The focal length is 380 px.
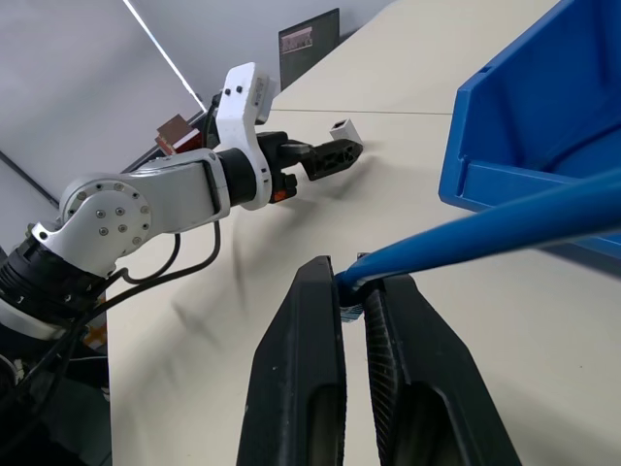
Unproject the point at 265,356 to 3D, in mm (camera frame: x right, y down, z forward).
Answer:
(-7, 21, 66)

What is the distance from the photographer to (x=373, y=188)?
12.37 inches

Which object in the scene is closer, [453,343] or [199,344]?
[453,343]

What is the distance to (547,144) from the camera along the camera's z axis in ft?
0.74

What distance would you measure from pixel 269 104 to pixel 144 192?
0.13 meters

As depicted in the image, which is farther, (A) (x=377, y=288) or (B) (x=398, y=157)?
(B) (x=398, y=157)

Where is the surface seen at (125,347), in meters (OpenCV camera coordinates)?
(-0.167, 0.106, 0.350)

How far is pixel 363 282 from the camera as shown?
7.9cm

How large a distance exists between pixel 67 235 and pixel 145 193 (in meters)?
0.06

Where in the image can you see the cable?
(485, 234)

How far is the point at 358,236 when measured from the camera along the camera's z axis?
0.28 m

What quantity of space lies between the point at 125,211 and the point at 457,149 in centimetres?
21.3

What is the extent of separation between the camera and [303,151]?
321mm

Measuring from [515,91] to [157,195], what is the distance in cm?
23.5

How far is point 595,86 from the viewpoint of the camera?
9.08 inches

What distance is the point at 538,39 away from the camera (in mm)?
198

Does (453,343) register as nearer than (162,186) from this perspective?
Yes

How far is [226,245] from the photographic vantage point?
38.4cm
